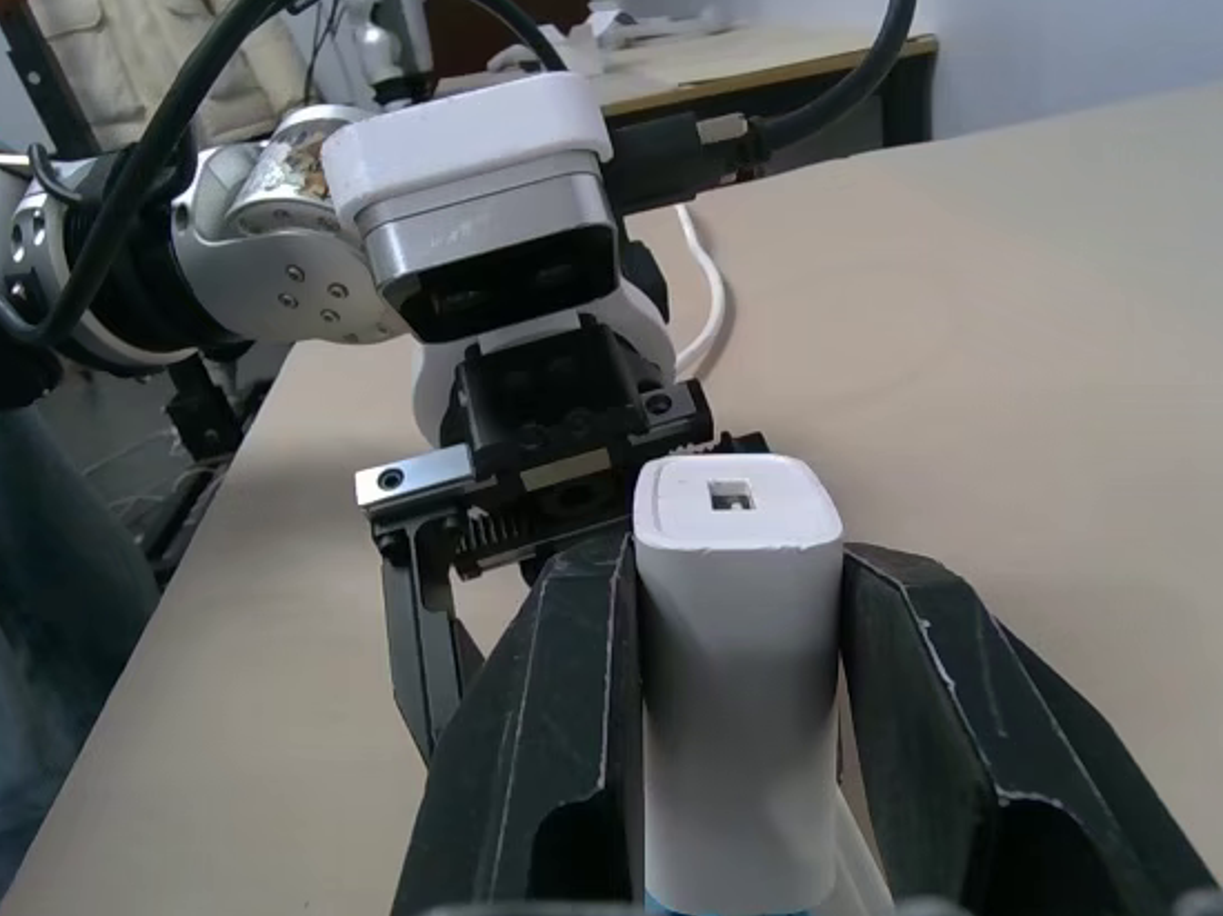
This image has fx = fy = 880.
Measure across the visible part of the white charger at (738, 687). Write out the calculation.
Real size ≈ 5.2 cm
Edges: (738, 456), (738, 914)
Size in pixels = 914 - 456 = 458 px
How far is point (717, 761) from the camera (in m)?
0.094
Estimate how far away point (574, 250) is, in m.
0.143
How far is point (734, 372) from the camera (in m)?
0.352
